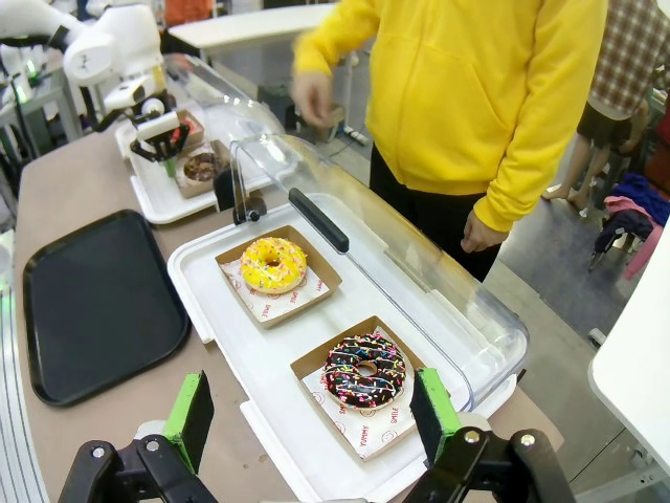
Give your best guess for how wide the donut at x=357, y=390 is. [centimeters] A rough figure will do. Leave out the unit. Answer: 9
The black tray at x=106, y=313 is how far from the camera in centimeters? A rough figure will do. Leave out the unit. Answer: 49
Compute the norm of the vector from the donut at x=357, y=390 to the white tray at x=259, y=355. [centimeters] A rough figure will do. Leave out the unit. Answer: 14
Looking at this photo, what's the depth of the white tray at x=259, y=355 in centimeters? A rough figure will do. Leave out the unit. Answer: 46
